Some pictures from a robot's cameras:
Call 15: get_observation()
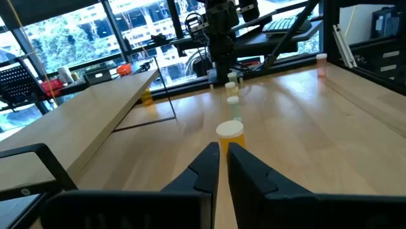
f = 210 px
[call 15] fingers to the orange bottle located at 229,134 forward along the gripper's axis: 21.4 cm
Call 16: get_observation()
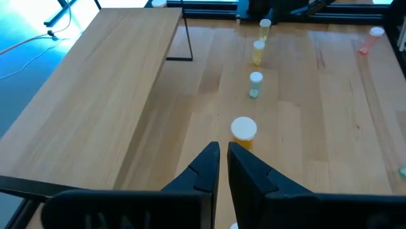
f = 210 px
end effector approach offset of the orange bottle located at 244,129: 23.5 cm
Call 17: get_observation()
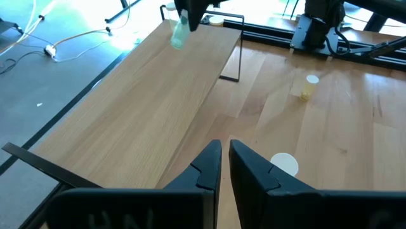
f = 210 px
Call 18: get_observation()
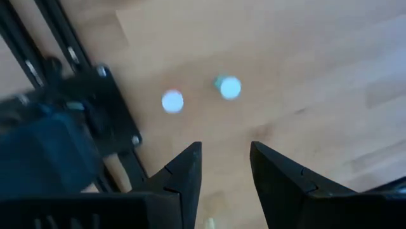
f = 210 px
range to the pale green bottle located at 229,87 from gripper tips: 16.3 cm
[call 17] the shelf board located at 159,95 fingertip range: 25.7 cm
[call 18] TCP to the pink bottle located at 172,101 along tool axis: 15.3 cm
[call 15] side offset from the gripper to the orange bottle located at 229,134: right 3.1 cm
